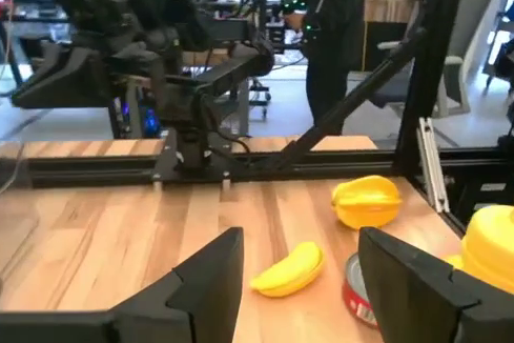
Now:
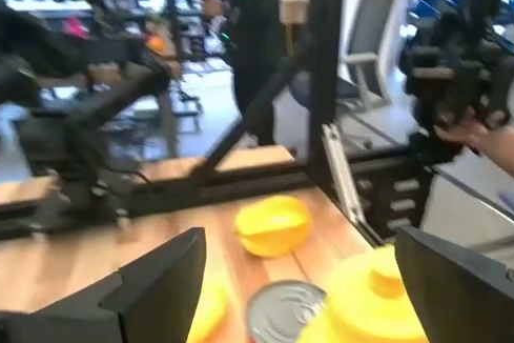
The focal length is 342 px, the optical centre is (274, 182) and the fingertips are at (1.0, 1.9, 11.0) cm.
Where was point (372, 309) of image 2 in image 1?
out of view
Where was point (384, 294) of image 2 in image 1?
out of view
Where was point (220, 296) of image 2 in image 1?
[316, 253]
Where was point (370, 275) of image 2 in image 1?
out of view
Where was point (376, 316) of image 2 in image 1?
out of view
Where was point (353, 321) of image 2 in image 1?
[494, 239]
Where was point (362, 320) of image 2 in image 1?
[503, 241]
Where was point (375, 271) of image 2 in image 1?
out of view
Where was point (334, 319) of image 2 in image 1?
[471, 240]
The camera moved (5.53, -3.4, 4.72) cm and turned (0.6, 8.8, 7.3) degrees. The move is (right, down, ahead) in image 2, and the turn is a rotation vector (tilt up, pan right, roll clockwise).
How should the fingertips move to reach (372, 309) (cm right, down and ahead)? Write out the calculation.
Same point in image 1: out of view, so can't triangulate
Depth by eye: about 13.0 cm
Right of the camera = (x - centre x) * depth / focal length = (372 - 274) * 13.0 / 342 = 3.7 cm
Down from the camera = (y - centre y) * depth / focal length = (309 - 182) * 13.0 / 342 = 4.8 cm
Offset = (right, down, depth) - fingertips = (3.7, 4.8, 13.0) - (1.0, 1.9, 11.0) = (2.7, 2.9, 2.0) cm
Between the fingers? no
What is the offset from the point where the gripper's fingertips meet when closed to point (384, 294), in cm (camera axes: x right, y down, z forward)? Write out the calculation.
Same point in image 1: out of view, so can't triangulate
Depth by eye: about 13.2 cm
Right of the camera = (x - centre x) * depth / focal length = (384 - 274) * 13.2 / 342 = 4.2 cm
Down from the camera = (y - centre y) * depth / focal length = (294 - 182) * 13.2 / 342 = 4.3 cm
Offset = (right, down, depth) - fingertips = (4.2, 4.3, 13.2) - (1.0, 1.9, 11.0) = (3.2, 2.4, 2.2) cm
Between the fingers? no
